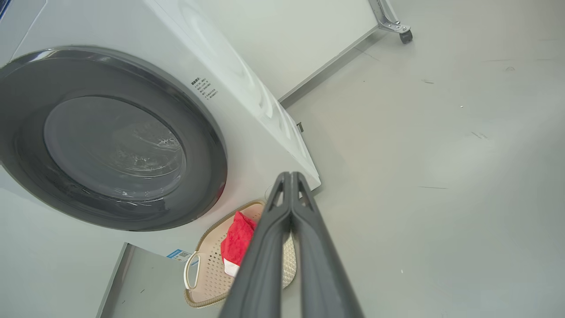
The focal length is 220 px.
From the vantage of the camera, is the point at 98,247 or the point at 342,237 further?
the point at 98,247

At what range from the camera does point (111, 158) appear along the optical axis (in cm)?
54.7

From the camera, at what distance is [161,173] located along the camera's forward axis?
582mm

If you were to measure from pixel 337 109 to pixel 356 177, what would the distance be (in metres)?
0.381

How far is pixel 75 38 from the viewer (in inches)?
13.73

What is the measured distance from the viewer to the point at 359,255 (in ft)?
1.608

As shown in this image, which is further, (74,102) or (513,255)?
(74,102)

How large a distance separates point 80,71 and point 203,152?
25.3cm

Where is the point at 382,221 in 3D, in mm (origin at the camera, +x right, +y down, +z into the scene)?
(235, 106, 503)

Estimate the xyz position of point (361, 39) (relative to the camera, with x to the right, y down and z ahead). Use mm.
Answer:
(365, -628, 978)

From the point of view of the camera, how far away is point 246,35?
91.0cm

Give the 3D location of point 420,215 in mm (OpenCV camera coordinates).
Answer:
(297, 85, 458)

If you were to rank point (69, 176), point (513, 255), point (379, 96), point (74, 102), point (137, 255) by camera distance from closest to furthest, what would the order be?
point (513, 255) → point (74, 102) → point (69, 176) → point (379, 96) → point (137, 255)

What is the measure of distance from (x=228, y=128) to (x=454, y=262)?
515mm

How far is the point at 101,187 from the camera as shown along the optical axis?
22.13 inches

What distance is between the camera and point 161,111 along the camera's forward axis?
0.446 meters

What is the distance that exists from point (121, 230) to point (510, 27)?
4.267 feet

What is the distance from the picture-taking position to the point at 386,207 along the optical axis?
0.517m

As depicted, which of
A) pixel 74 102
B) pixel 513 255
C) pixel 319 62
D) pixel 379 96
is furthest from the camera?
pixel 319 62

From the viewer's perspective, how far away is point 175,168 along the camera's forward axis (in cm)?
56.7

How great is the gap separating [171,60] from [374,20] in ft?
3.082

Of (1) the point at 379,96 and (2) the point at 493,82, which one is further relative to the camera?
(1) the point at 379,96

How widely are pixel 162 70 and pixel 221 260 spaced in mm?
557
